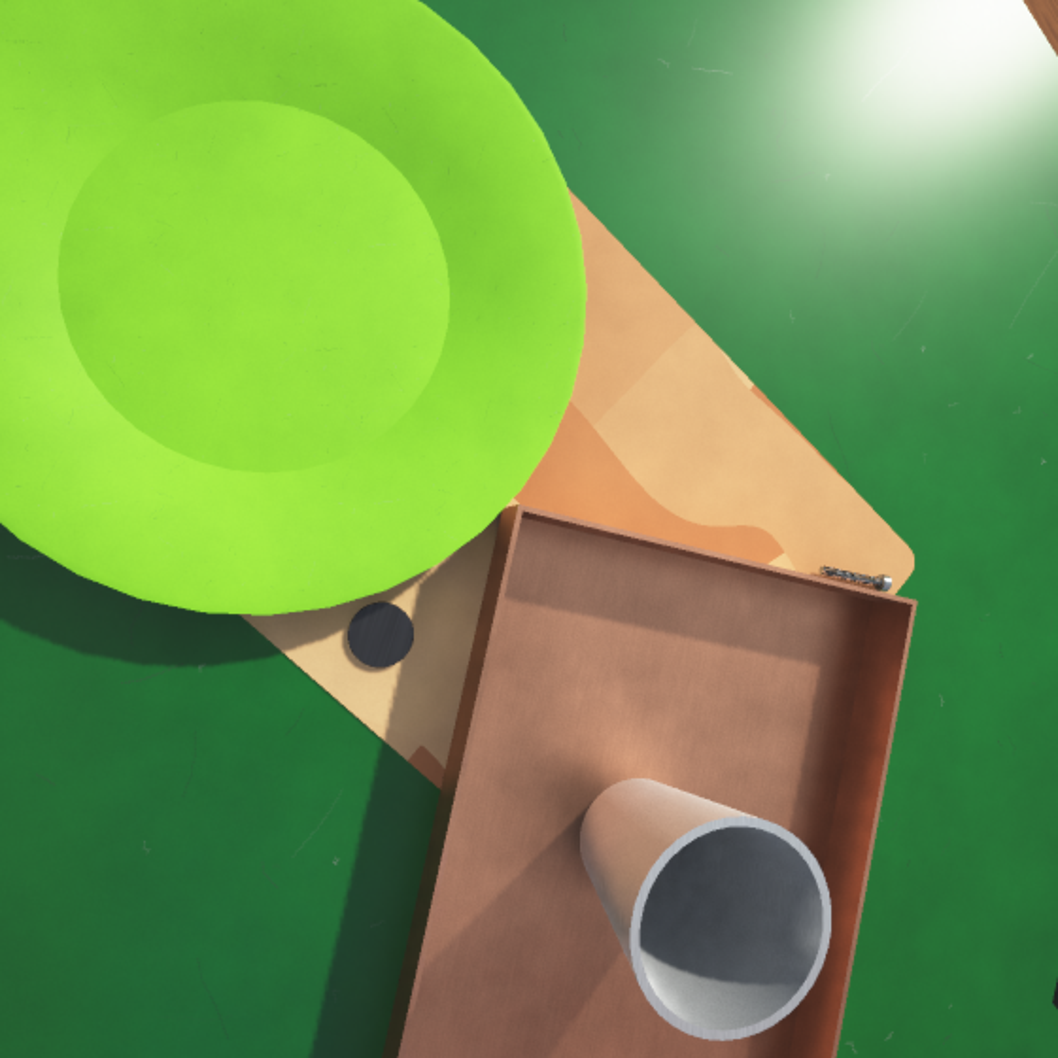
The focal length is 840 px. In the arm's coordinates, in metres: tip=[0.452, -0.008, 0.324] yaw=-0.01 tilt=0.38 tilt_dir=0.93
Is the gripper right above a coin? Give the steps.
Coin: pixel (380, 635)
Going straight down, the gripper lands at: (378, 646)
Error right in the picture ≈ 0.001 m
Error up in the picture ≈ 0.004 m
Picture right, in the arm's axes = (cos(yaw), sin(yaw)) = (cos(-0.01), sin(-0.01)) = (1.000, -0.010)
Picture up, in the arm's axes = (-sin(yaw), cos(yaw)) = (0.010, 1.000)
Move = error right × picture right + error up × picture up = 0.001 × (1.000, -0.010) + 0.004 × (0.010, 1.000) = (0.001, 0.004) m
Target = tip + move = (0.452, -0.008) + (0.001, 0.004) = (0.453, -0.004) m
Length of the move = √(0.001² + 0.004²) = 0.004 m
Lined up (within 0.02 m)? 0.004 < 0.02, so yes
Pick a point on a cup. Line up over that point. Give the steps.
Cup: pixel (707, 905)
Going straight down, the gripper lands at: (378, 646)
Error right in the picture ≈ 0.120 m
Error up in the picture ≈ -0.096 m
Picture right, in the arm's axes = (cos(yaw), sin(yaw)) = (cos(-0.01), sin(-0.01)) = (1.000, -0.010)
Picture up, in the arm's axes = (-sin(yaw), cos(yaw)) = (0.010, 1.000)
Move = error right × picture right + error up × picture up = 0.120 × (1.000, -0.010) + (-0.096) × (0.010, 1.000) = (0.119, -0.097) m
Target = tip + move = (0.452, -0.008) + (0.119, -0.097) = (0.571, -0.105) m
Length of the move = √(0.119² + (-0.097)²) = 0.154 m
Already lined up (within 0.02 m)? 0.154 ≥ 0.02, so no
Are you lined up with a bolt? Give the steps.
Bolt: pixel (860, 579)
Going straight down, the gripper lands at: (378, 646)
Error right in the picture ≈ 0.205 m
Error up in the picture ≈ 0.025 m
Picture right, in the arm's axes = (cos(yaw), sin(yaw)) = (cos(-0.01), sin(-0.01)) = (1.000, -0.010)
Picture up, in the arm's axes = (-sin(yaw), cos(yaw)) = (0.010, 1.000)
Move = error right × picture right + error up × picture up = 0.205 × (1.000, -0.010) + 0.025 × (0.010, 1.000) = (0.205, 0.023) m
Target = tip + move = (0.452, -0.008) + (0.205, 0.023) = (0.657, 0.015) m
Length of the move = √(0.205² + 0.023²) = 0.206 m
Lined up (within 0.02 m)? 0.206 ≥ 0.02, so no
